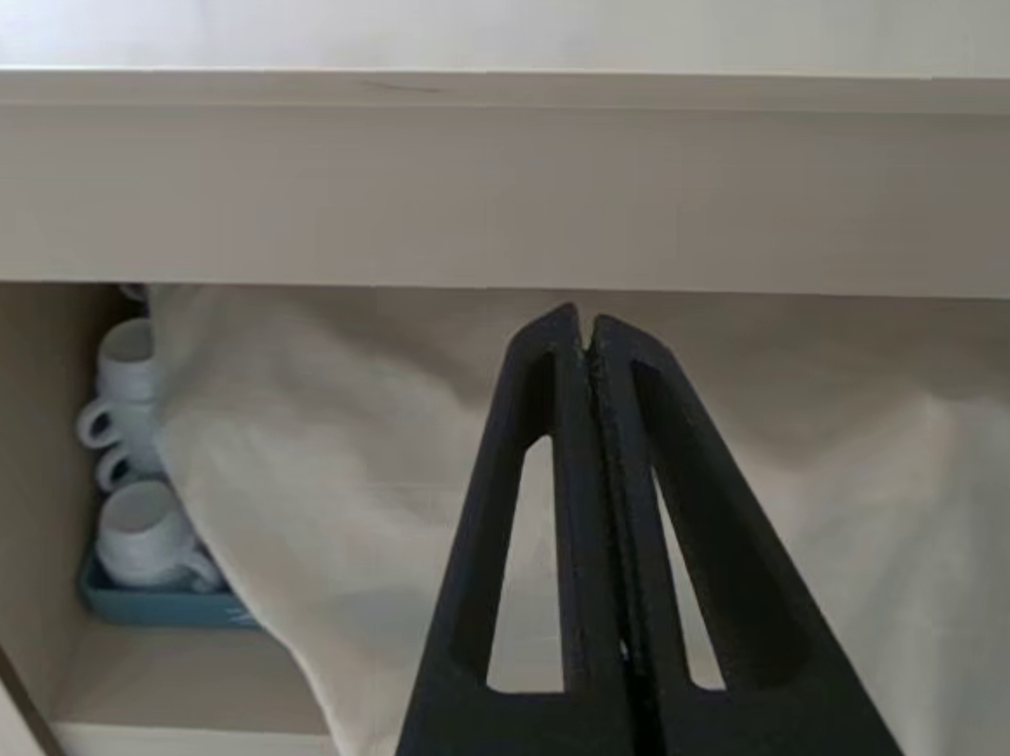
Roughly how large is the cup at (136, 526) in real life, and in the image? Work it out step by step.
True size: about 8.2 cm
Opposite edges: (115, 490), (171, 586)
Apparent size = sqrt((171 - 115)^2 + (586 - 490)^2) = 111 px
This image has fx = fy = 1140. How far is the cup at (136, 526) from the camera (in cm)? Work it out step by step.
Distance from the camera = focal length * true size / apparent size = 1140 * 8.2 / 111 = 84.2 cm
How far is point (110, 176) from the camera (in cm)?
47.4
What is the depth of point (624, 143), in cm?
44.6
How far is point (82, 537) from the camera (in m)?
0.844
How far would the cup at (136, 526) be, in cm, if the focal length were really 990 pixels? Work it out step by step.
Distance from the camera = focal length * true size / apparent size = 990 * 8.2 / 111 = 73.1 cm
